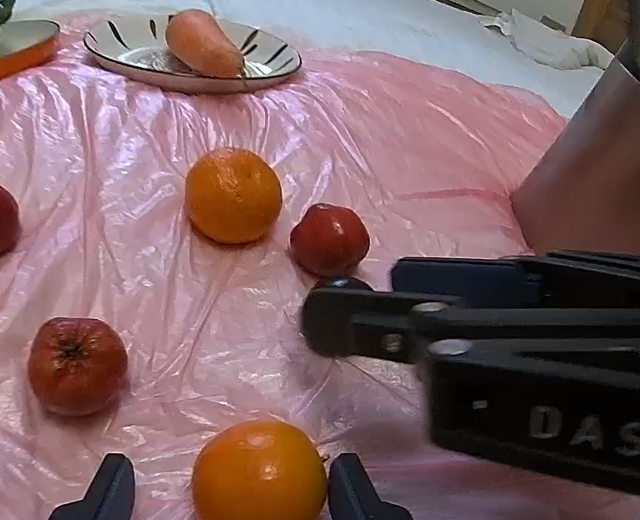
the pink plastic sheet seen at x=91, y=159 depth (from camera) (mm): 203
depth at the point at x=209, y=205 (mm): 188
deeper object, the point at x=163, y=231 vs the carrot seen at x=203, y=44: carrot seen at x=203, y=44
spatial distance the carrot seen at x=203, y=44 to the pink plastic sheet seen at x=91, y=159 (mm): 156
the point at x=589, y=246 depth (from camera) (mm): 275
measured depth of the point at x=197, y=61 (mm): 303
